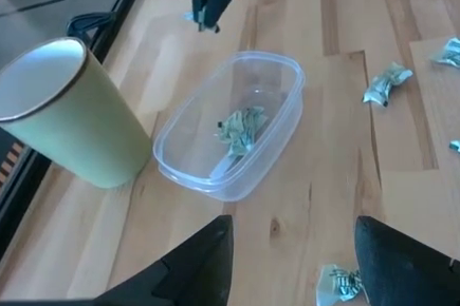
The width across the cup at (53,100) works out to 3 inches.
